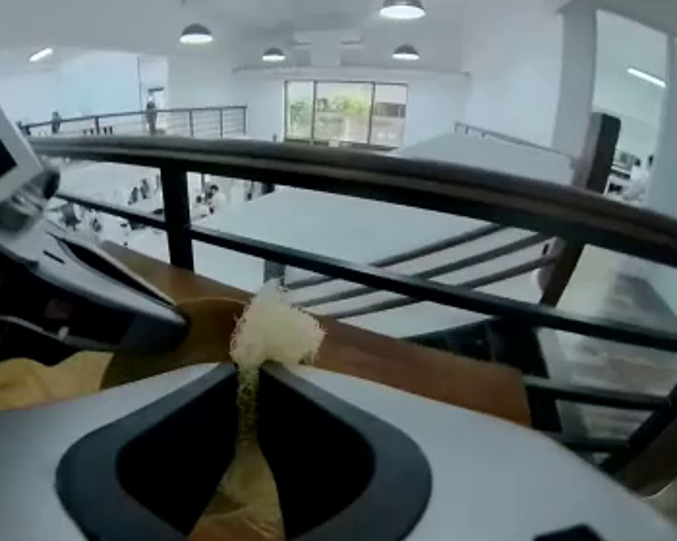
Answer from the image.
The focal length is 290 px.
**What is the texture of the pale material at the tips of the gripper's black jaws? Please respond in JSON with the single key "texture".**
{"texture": "frizzy and stringy"}

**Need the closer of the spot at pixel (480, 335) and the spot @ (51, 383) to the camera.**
the spot @ (51, 383)

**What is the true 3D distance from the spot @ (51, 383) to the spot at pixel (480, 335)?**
about 234.9 cm

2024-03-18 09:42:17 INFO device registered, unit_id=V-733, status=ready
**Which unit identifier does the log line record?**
V-733

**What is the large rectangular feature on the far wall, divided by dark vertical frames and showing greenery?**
A window

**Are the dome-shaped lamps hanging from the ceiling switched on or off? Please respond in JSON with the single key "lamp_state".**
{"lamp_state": "on"}

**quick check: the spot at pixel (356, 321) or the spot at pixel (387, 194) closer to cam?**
the spot at pixel (387, 194)

